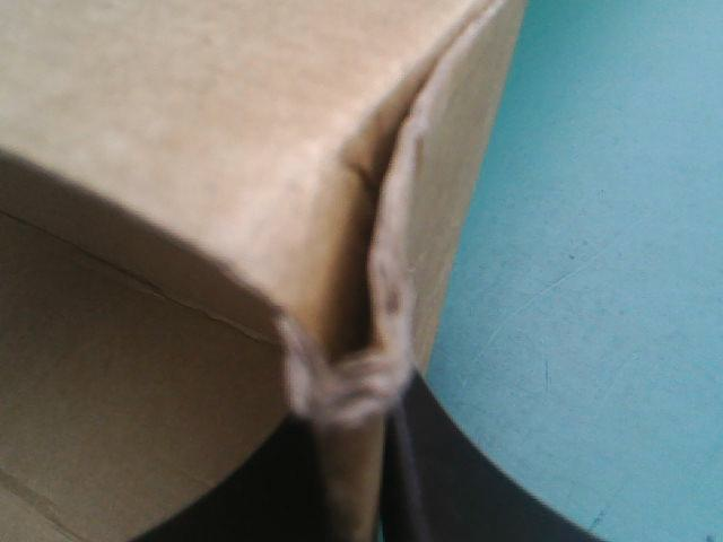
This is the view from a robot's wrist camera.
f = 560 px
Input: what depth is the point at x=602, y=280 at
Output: 9.7 inches
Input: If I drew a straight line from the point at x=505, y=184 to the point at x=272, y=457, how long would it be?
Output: 8.8 inches
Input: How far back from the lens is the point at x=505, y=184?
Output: 10.9 inches
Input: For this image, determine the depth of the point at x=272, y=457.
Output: 3.1 inches
